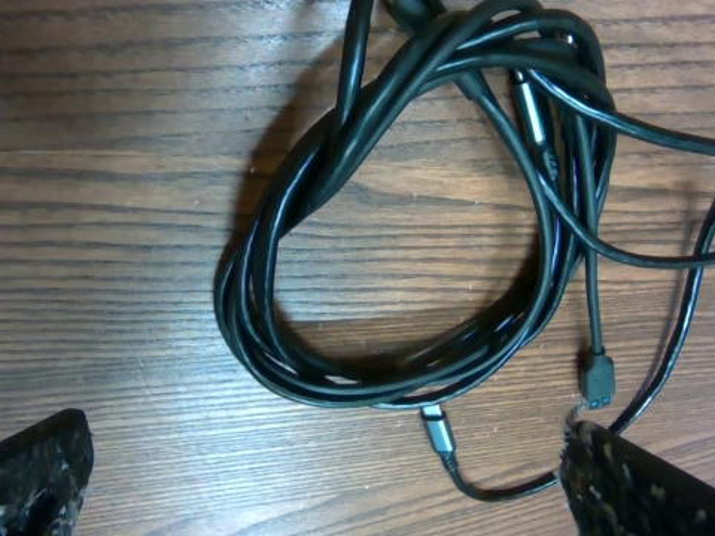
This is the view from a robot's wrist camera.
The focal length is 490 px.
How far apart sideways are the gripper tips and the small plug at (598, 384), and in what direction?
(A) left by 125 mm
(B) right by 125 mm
(B)
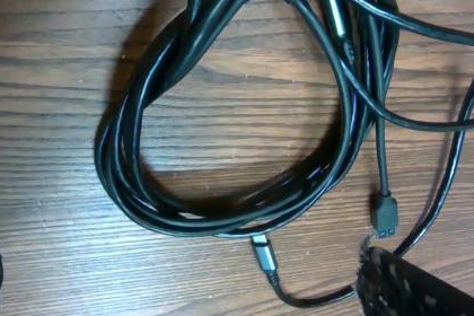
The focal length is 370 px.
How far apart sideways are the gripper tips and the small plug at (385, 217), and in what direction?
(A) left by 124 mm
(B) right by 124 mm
(B)
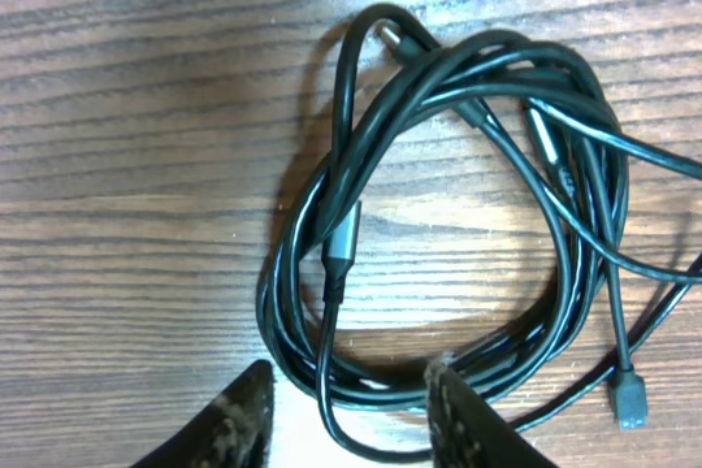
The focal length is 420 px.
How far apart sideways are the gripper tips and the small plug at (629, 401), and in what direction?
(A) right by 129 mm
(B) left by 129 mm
(A)
